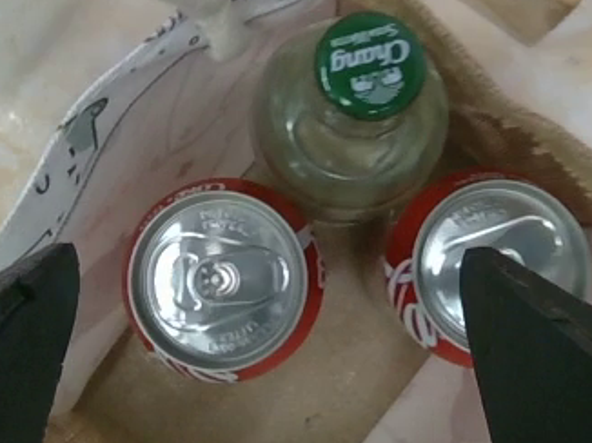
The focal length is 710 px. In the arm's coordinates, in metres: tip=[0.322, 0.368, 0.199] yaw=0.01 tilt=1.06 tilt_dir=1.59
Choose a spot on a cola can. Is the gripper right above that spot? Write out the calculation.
Cola can: pixel (226, 276)
Where the gripper would land: (273, 268)
Offset right in the image ≈ -0.014 m
Offset up in the image ≈ -0.002 m
Image right, in the arm's axes = (cos(yaw), sin(yaw)) = (cos(0.01), sin(0.01)) = (1.000, 0.010)
Image up, in the arm's axes = (-sin(yaw), cos(yaw)) = (-0.010, 1.000)
Move = offset right * image right + offset up * image up = -0.014 * (1.000, 0.010) + (-0.002) * (-0.010, 1.000) = (-0.014, -0.002) m
Goal = tip + move = (0.322, 0.368) + (-0.014, -0.002) = (0.308, 0.366) m
Distance to move = sqrt((-0.014)^2 + (-0.002)^2) = 0.014 m
Lined up (within 0.02 m)? 0.014 < 0.02, so yes
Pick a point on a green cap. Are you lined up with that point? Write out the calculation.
Green cap: pixel (367, 62)
Where the gripper would land: (273, 268)
Offset right in the image ≈ 0.022 m
Offset up in the image ≈ 0.047 m
Image right, in the arm's axes = (cos(yaw), sin(yaw)) = (cos(0.01), sin(0.01)) = (1.000, 0.010)
Image up, in the arm's axes = (-sin(yaw), cos(yaw)) = (-0.010, 1.000)
Move = offset right * image right + offset up * image up = 0.022 * (1.000, 0.010) + 0.047 * (-0.010, 1.000) = (0.022, 0.047) m
Goal = tip + move = (0.322, 0.368) + (0.022, 0.047) = (0.344, 0.415) m
Distance to move = sqrt(0.022^2 + 0.047^2) = 0.052 m
Lined up (within 0.02 m)? 0.052 >= 0.02, so no
